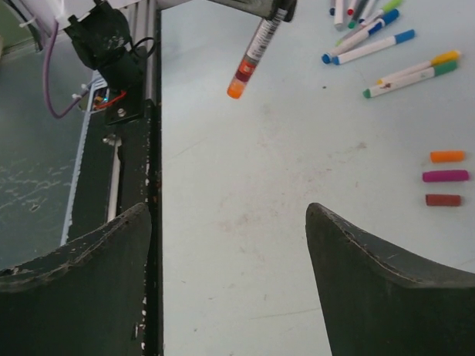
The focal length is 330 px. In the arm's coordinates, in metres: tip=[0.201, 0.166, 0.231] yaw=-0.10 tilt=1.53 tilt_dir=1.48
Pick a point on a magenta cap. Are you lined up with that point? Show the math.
Magenta cap: pixel (447, 175)
Where the gripper would land if lowered vertically: (288, 322)
Error right in the picture ≈ 0.186 m
Error up in the picture ≈ 0.132 m
Picture right, in the arm's axes = (cos(yaw), sin(yaw)) = (cos(-0.10), sin(-0.10)) = (0.995, -0.100)
Picture up, in the arm's axes = (-sin(yaw), cos(yaw)) = (0.100, 0.995)
Move = error right × picture right + error up × picture up = 0.186 × (0.995, -0.100) + 0.132 × (0.100, 0.995) = (0.198, 0.113) m
Goal = tip + move = (0.201, 0.166) + (0.198, 0.113) = (0.399, 0.279) m
Length of the move = √(0.198² + 0.113²) = 0.228 m
Lined up (within 0.02 m)? 0.228 ≥ 0.02, so no
